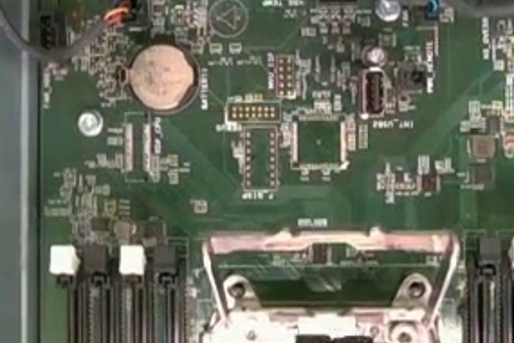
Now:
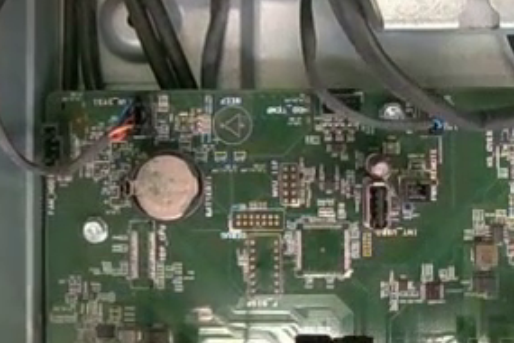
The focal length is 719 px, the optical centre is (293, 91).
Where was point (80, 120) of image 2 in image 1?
[75, 13]
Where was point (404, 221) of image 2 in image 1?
[400, 113]
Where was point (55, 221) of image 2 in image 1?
[50, 114]
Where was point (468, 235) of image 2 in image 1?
[464, 127]
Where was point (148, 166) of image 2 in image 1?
[144, 56]
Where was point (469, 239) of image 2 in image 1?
[466, 131]
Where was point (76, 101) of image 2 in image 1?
out of view
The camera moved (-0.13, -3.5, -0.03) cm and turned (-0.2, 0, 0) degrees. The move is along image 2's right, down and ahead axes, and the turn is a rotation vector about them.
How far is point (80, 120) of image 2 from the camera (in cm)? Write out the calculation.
In image 1: (75, 13)
Lens distortion: small
With the camera's turn undone = (75, 13) rotated by (0.2, 0, 0) degrees = (75, 10)
Shift in y = 10 - 120 = -110 px
Pixels from centre = 10 - 91 = -81 px
Depth = (focal length × move down - pixels from centre × move ahead) / shift = (719 × (-3.5) - (-81) × (-0.03)) / (-110) = (-2516.5 - 2.43) / (-110) = -2518.93 / (-110) = 22.9 cm
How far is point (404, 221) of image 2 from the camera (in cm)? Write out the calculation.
In image 1: (400, 113)
Lens distortion: small
With the camera's turn undone = (400, 113) rotated by (0.2, 0, 0) degrees = (400, 110)
Shift in y = 110 - 221 = -111 px
Pixels from centre = 110 - 91 = 19 px
Depth = (focal length × move down - pixels from centre × move ahead) / shift = (719 × (-3.5) - 19 × (-0.03)) / (-111) = (-2516.5 - (-0.57)) / (-111) = -2515.93 / (-111) = 22.7 cm
